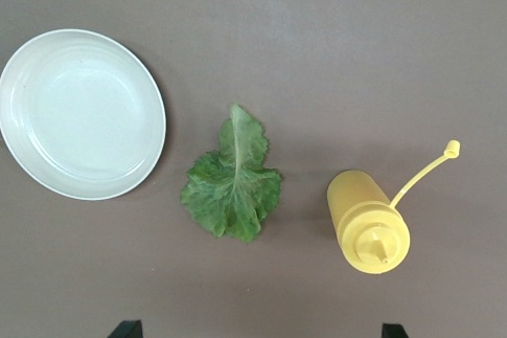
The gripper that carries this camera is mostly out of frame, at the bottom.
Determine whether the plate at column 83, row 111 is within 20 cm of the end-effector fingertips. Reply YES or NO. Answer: NO
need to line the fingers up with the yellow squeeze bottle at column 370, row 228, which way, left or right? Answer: right
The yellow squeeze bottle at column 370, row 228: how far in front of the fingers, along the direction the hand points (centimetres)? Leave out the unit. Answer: 18.4
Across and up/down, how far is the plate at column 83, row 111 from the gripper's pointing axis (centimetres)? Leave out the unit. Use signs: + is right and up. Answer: [-24.1, 11.2]
